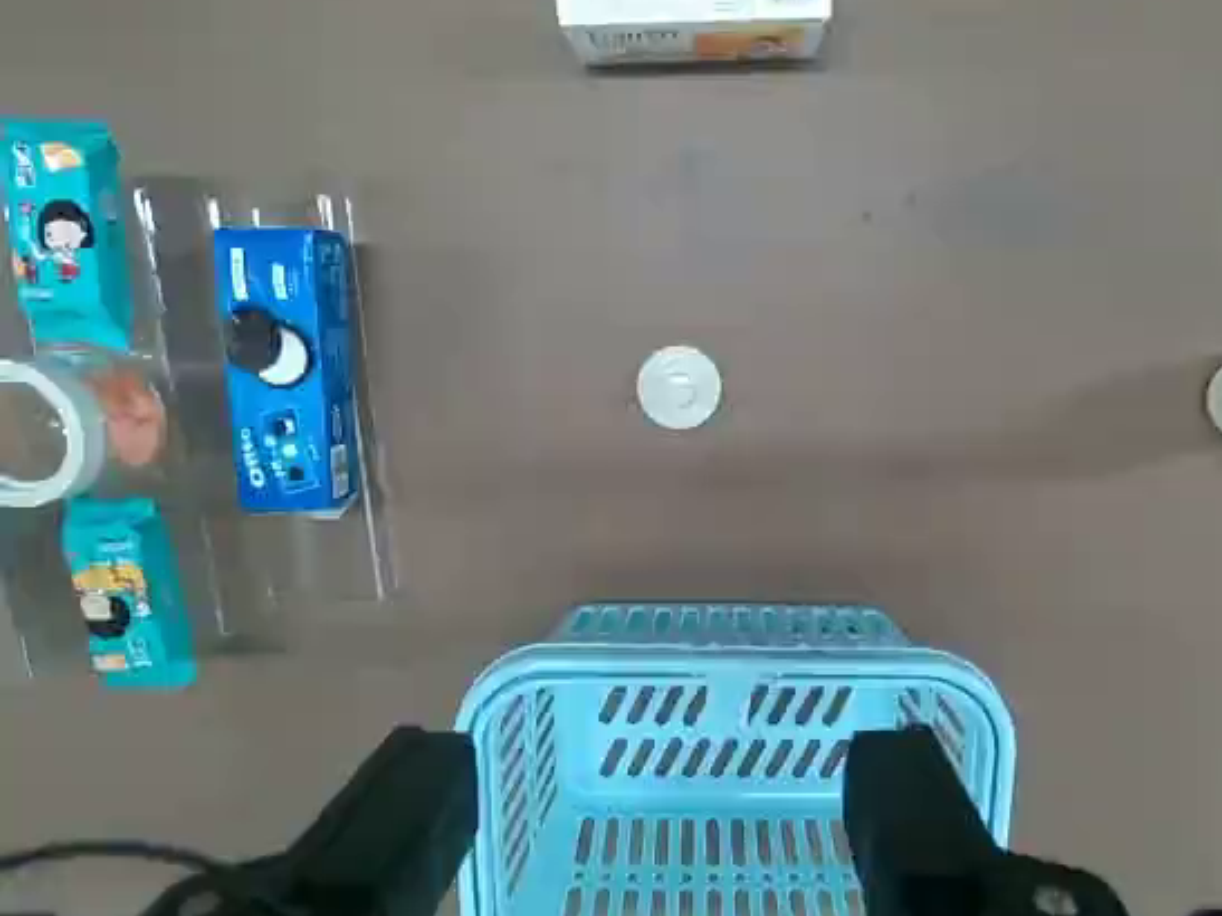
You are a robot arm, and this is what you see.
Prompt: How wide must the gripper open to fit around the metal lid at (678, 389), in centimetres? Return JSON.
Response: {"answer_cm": 6}

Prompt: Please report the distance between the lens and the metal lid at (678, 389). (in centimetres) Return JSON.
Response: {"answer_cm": 62}

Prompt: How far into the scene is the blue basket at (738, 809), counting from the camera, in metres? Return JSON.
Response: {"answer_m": 0.68}

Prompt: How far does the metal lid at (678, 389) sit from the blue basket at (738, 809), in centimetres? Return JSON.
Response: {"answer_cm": 33}

